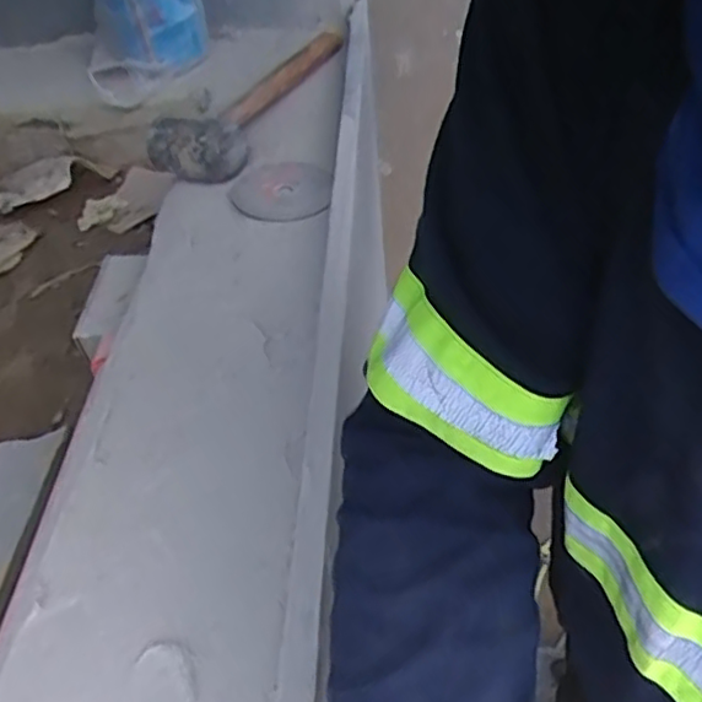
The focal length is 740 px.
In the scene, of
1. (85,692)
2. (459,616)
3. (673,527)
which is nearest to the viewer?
(673,527)

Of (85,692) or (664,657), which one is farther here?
(85,692)

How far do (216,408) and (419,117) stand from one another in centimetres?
88.2

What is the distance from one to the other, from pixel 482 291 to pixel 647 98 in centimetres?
9.4

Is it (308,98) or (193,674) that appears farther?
(308,98)

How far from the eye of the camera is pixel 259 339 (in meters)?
0.585

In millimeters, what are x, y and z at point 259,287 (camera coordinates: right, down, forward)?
(-80, -55, 643)

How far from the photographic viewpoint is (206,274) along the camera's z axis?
0.658m

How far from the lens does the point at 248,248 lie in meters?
0.679

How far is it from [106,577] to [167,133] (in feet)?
1.521

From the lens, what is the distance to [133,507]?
0.480 metres

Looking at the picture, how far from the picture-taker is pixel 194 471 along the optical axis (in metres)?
0.500

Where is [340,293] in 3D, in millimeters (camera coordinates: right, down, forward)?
(-8, -45, 582)

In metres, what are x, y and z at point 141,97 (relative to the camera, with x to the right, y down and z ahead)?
(-0.272, -0.329, 0.957)

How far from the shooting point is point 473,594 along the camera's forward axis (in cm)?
28.7

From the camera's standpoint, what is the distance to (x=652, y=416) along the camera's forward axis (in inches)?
9.49

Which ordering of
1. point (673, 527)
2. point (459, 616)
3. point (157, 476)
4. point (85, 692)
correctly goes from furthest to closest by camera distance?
point (157, 476) > point (85, 692) > point (459, 616) > point (673, 527)

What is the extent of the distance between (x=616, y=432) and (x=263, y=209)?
0.535 meters

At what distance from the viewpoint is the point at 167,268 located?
67.5 centimetres

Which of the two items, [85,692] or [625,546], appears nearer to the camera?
[625,546]

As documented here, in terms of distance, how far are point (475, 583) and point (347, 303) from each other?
32.7 centimetres

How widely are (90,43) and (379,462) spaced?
3.287ft

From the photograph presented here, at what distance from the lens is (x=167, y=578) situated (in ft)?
1.450
